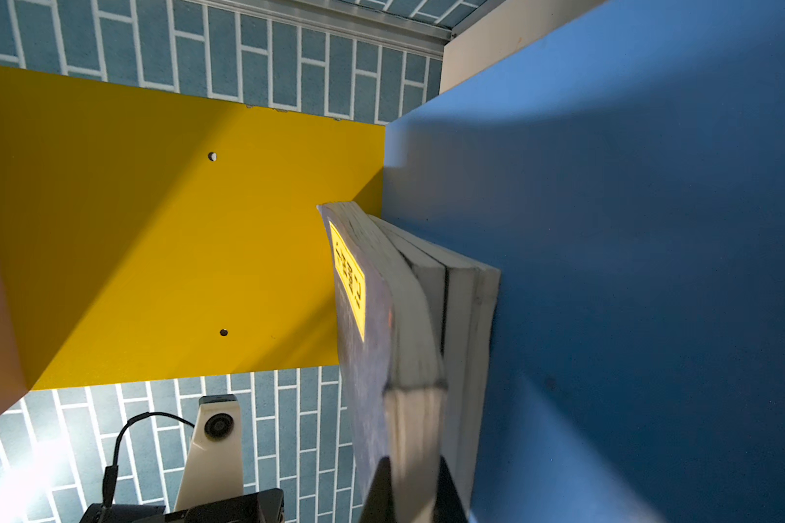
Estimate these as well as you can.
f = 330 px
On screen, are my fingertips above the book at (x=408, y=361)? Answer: no
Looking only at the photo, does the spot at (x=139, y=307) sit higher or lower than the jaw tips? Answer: higher
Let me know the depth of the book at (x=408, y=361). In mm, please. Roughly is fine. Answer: roughly 75 millimeters
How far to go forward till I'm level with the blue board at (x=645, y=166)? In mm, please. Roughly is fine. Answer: roughly 13 millimeters
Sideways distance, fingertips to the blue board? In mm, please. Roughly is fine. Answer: 53 millimeters right
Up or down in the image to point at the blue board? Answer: up
